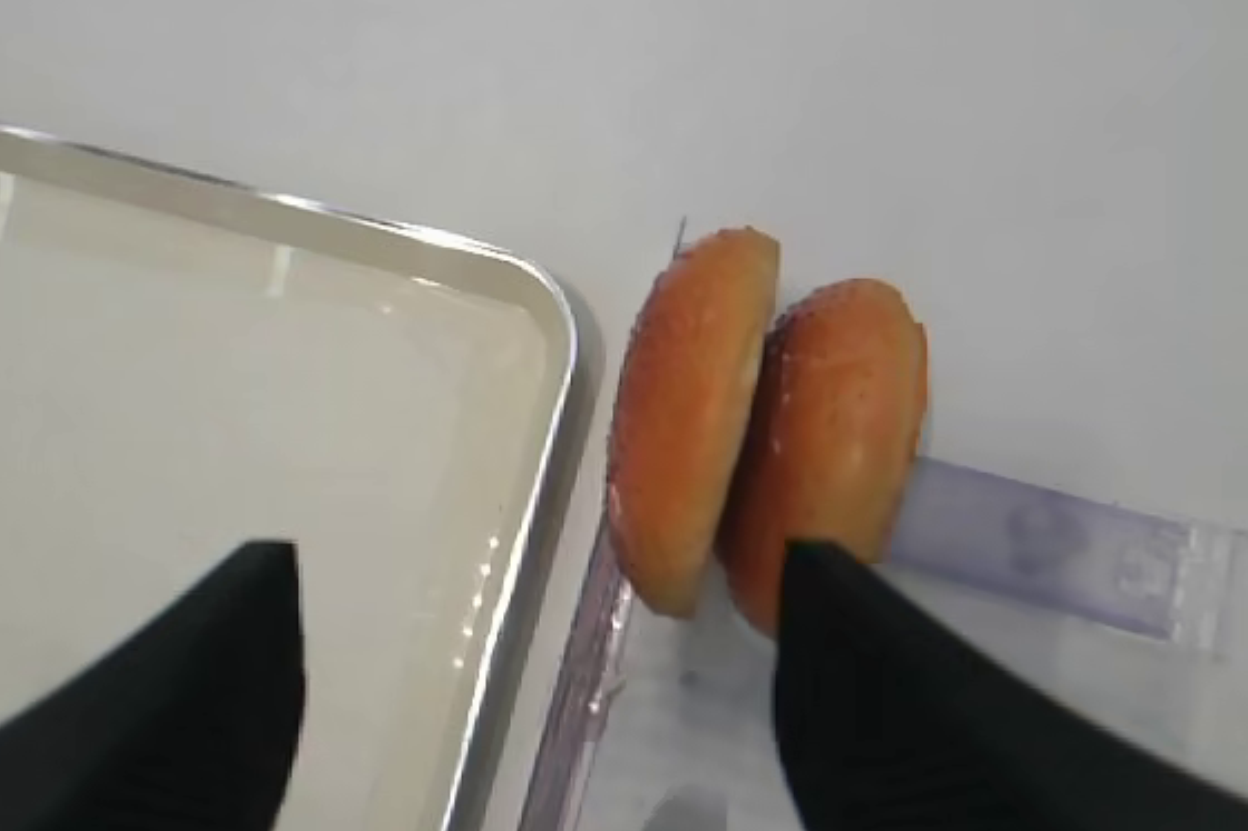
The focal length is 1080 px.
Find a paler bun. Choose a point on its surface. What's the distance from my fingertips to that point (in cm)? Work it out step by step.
Where the fingertips would meet: at (537, 610), depth ~ 12.2 cm
Paler bun: at (696, 348), depth ~ 22.5 cm
Ahead = object depth - fingertip depth = 22.5 - 12.2 = 10.3 cm
Right of the fingertips ~ 3.3 cm
Down from the fingertips ~ -3.3 cm
Distance = sqrt(ahead**2 + right**2 + down**2) = sqrt(10.3**2 + 3.3**2 + (-3.3)**2) = 11.3 cm
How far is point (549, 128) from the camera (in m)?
0.352
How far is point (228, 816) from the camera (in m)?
0.097
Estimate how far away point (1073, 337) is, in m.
0.329
